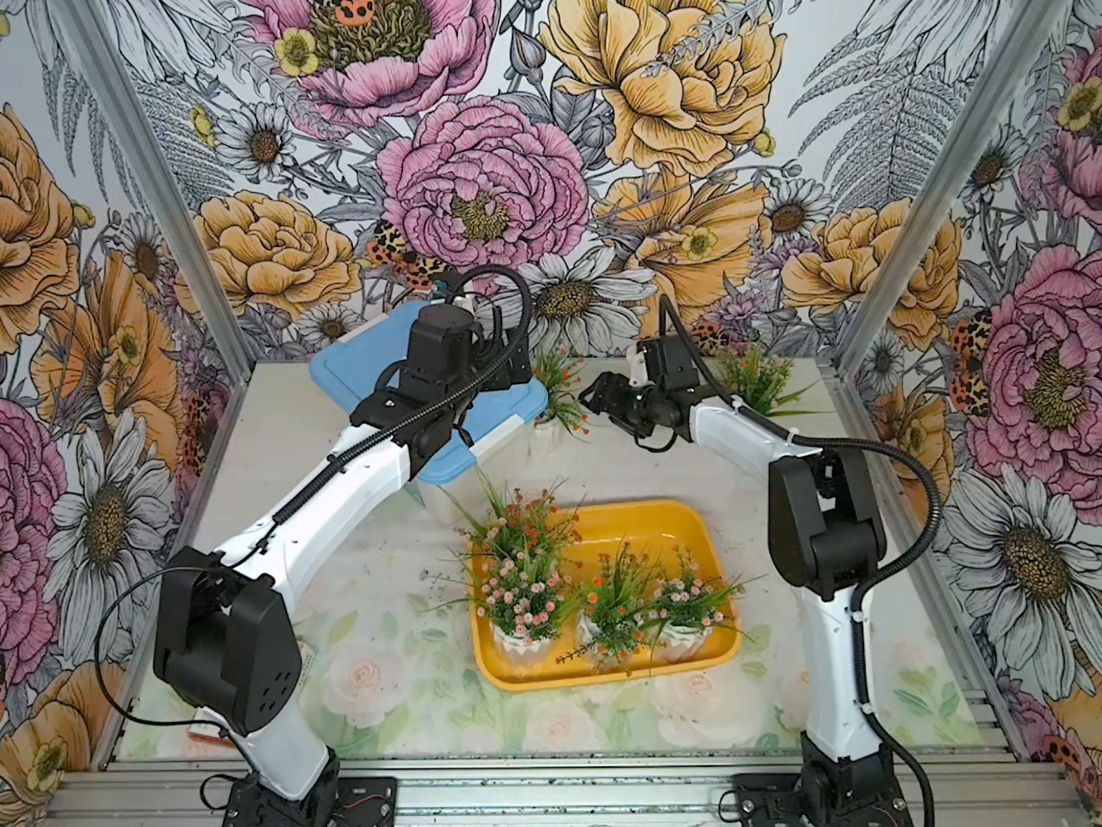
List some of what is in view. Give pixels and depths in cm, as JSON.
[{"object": "large pink potted gypsophila", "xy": [521, 592], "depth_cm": 78.3}, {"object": "green grass potted plant", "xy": [771, 384], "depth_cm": 99.4}, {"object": "red flower potted plant", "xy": [543, 519], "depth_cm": 87.8}, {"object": "orange flower potted plant", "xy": [618, 614], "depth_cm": 75.9}, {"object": "pink flower potted plant", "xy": [687, 609], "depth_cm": 77.0}, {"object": "yellow plastic tray", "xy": [662, 533], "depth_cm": 97.5}]
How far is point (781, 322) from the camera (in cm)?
122.2
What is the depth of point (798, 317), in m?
1.21
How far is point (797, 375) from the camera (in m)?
1.00
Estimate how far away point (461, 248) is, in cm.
109.7
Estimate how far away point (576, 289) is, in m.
1.16
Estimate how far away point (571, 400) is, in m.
1.02
